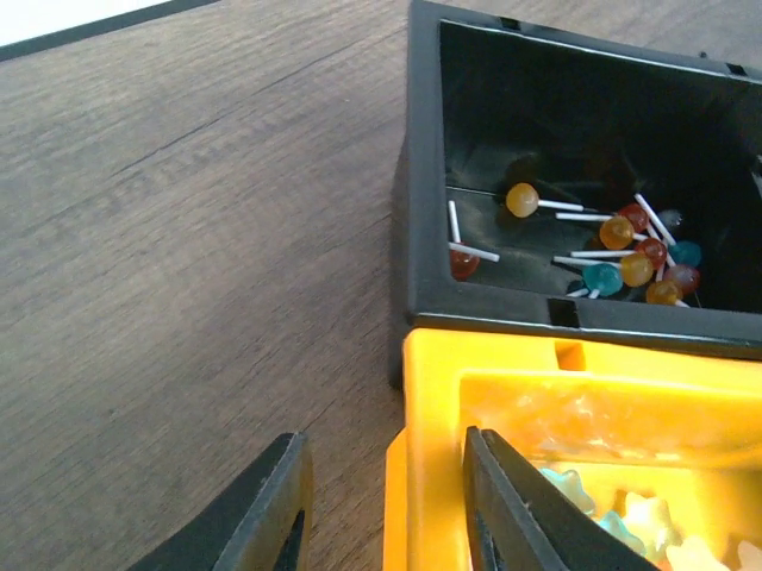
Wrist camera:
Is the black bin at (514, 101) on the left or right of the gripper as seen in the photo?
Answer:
Right
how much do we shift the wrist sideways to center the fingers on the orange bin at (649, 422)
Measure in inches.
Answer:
Right: 2.7in
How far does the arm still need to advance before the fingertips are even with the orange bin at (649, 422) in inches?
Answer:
~0.9in
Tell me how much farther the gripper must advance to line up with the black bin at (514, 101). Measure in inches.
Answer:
~4.7in
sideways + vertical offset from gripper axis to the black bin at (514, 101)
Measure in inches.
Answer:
Right: 1.9in and up: 2.4in
